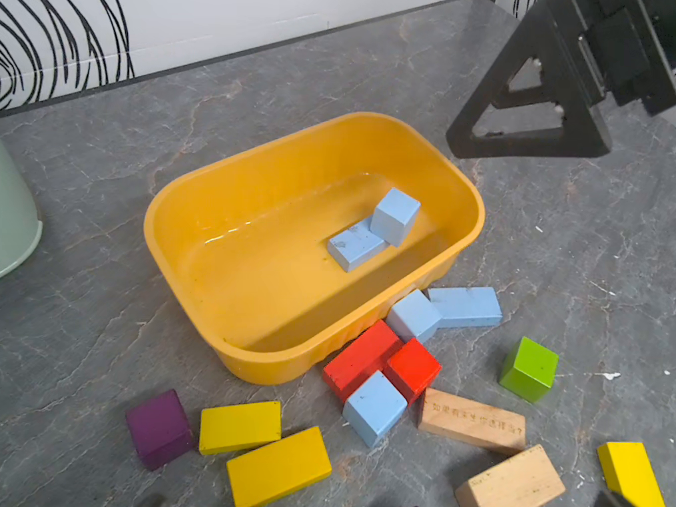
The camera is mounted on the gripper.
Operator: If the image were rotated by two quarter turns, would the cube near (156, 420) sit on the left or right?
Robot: right
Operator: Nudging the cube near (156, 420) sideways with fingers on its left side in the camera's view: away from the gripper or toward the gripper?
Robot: toward the gripper
